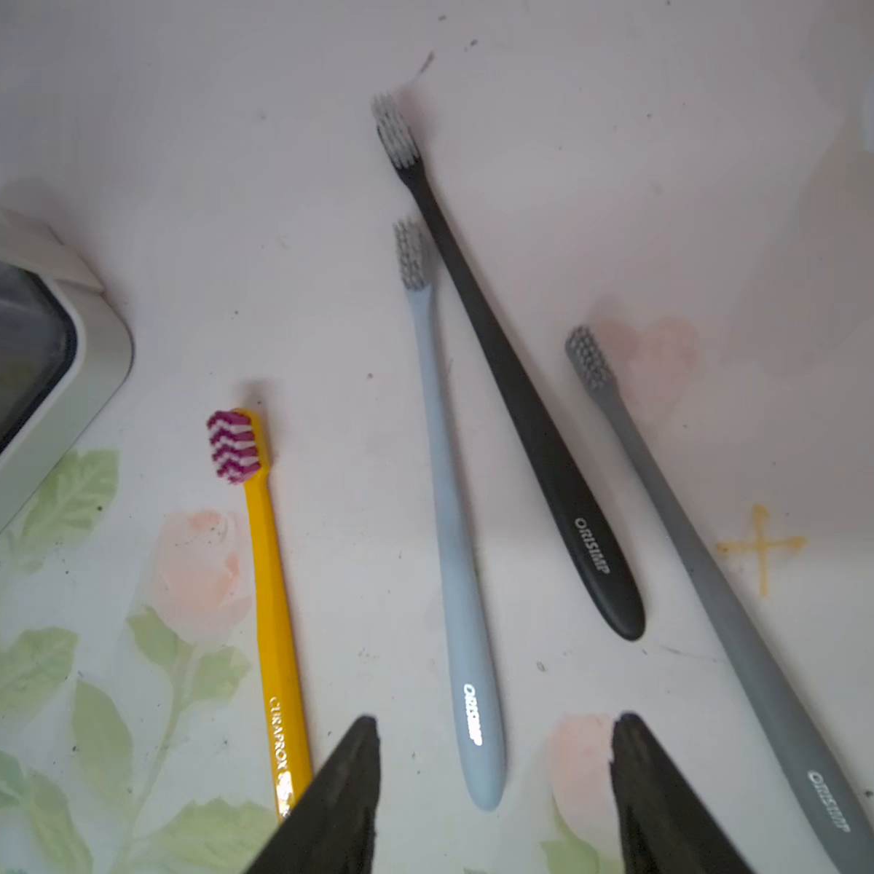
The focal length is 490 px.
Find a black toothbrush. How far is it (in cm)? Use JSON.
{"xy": [597, 556], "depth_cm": 15.7}
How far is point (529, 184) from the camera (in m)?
0.17
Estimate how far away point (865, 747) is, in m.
0.15
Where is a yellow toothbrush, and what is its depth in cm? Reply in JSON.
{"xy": [233, 426], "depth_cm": 16.7}
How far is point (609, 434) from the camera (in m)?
0.17
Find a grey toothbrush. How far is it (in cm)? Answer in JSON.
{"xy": [466, 629], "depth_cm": 17.0}
